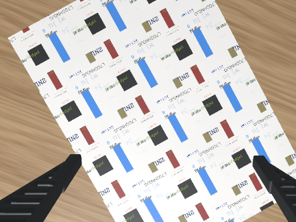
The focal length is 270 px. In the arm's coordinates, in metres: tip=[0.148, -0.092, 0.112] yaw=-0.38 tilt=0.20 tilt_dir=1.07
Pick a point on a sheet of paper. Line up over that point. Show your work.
Sheet of paper: at (159, 102)
Spot straight below the gripper: (165, 126)
Gap right in the picture ≈ -0.006 m
Gap up in the picture ≈ 0.027 m
Picture right, in the arm's axes = (cos(yaw), sin(yaw)) = (cos(-0.38), sin(-0.38)) = (0.929, -0.371)
Picture up, in the arm's axes = (-sin(yaw), cos(yaw)) = (0.371, 0.929)
Move = gap right * picture right + gap up * picture up = -0.006 * (0.929, -0.371) + 0.027 * (0.371, 0.929) = (0.004, 0.027) m
New position = tip + move = (0.148, -0.092) + (0.004, 0.027) = (0.152, -0.065) m
Distance to move = sqrt(0.004^2 + 0.027^2) = 0.027 m
Already lined up (within 0.02 m)? 0.027 >= 0.02, so no
